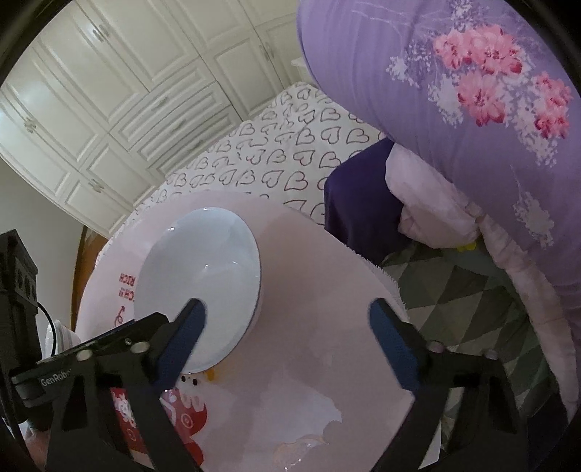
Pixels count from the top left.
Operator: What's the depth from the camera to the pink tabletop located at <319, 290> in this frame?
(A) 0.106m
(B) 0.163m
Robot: (B) 0.163m
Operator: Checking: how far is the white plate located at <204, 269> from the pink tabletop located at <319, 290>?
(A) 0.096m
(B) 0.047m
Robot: (A) 0.096m
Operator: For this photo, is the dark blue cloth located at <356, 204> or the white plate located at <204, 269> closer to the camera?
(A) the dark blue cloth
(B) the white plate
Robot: (B) the white plate
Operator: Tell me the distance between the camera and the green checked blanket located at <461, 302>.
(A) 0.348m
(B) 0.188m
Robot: (A) 0.348m
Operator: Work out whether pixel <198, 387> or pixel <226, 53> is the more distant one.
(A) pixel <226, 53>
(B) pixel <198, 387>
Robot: (A) pixel <226, 53>
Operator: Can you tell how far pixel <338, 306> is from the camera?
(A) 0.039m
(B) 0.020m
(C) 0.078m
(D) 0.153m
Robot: (D) 0.153m
